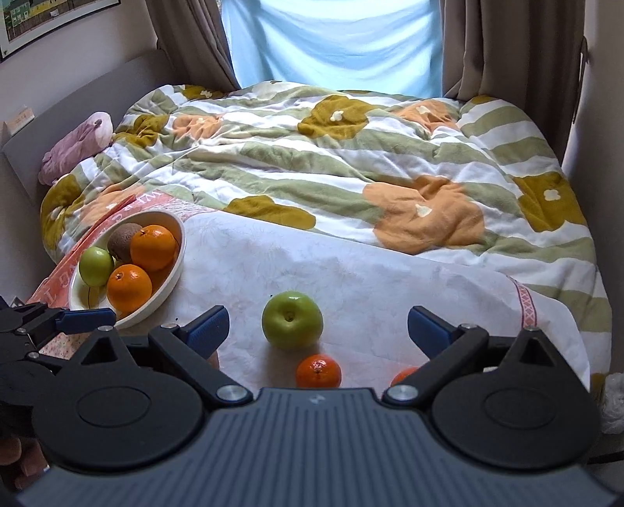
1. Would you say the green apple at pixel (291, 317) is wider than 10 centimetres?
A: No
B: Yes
A
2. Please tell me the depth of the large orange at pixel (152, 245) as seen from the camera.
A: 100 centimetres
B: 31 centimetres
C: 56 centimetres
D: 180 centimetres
B
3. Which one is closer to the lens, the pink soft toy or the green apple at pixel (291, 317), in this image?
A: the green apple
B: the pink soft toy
A
